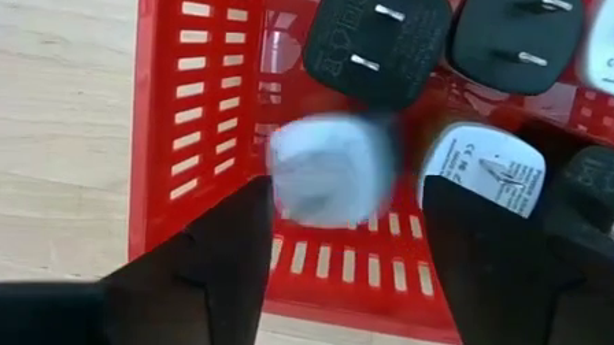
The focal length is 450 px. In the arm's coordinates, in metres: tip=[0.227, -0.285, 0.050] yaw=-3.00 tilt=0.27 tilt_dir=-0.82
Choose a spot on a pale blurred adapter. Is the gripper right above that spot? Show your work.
Pale blurred adapter: at (333, 170)
Spot straight below the gripper: (347, 195)
Offset right in the image ~ -0.004 m
Offset up in the image ~ 0.007 m
Image right, in the arm's axes = (cos(yaw), sin(yaw)) = (cos(-3.00), sin(-3.00)) = (-0.990, -0.141)
Image up, in the arm's axes = (-sin(yaw), cos(yaw)) = (0.141, -0.990)
Move = offset right * image right + offset up * image up = -0.004 * (-0.990, -0.141) + 0.007 * (0.141, -0.990) = (0.005, -0.006) m
New position = tip + move = (0.227, -0.285) + (0.005, -0.006) = (0.232, -0.291) m
Distance to move = sqrt(0.005**2 + (-0.006)**2) = 0.008 m
Lined up (within 0.02 m)? 0.008 < 0.02, so yes
